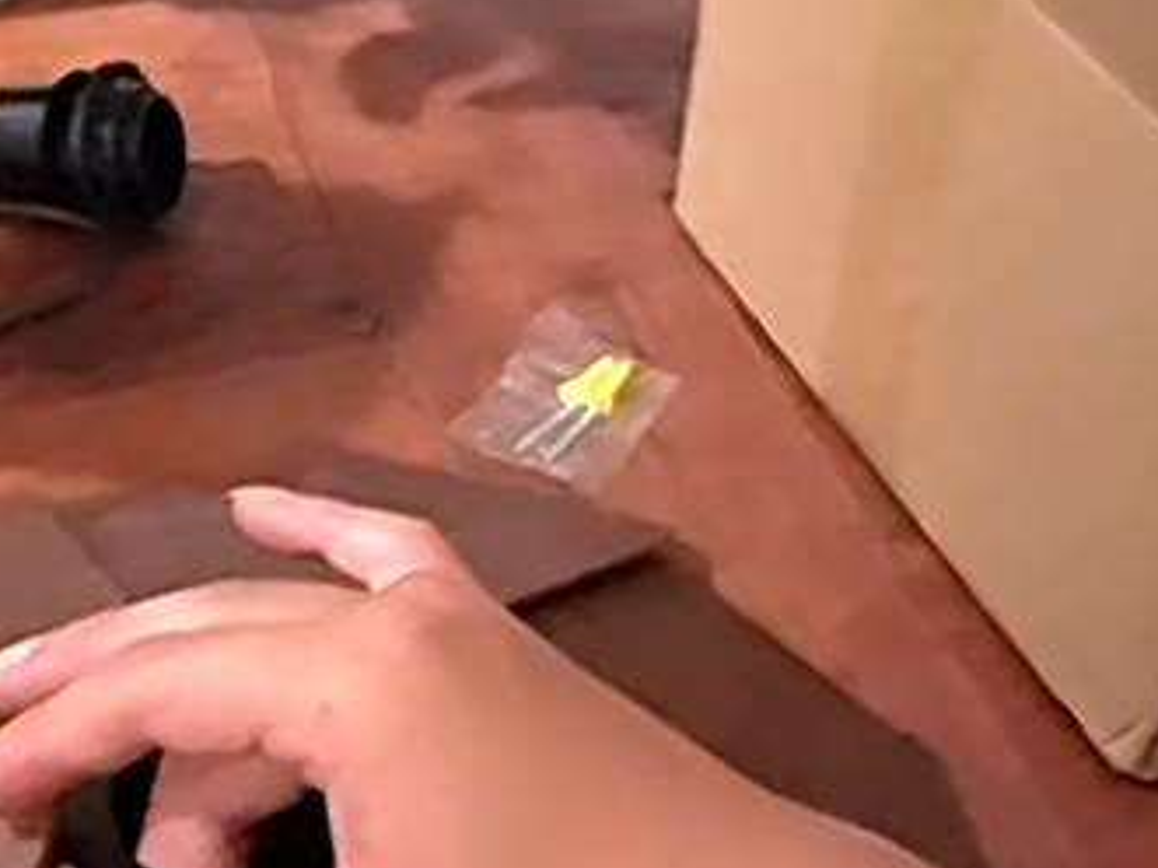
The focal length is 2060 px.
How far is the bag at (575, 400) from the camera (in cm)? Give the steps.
Opposite edges: (614, 320), (500, 467)
Actual span ~ 5.6 cm
Span in pixels = sqrt((614 - 500)**2 + (467 - 320)**2) = 186 px
Distance from the camera = focal length * actual span / span in pixels = 2060 * 5.6 / 186 = 62.0 cm
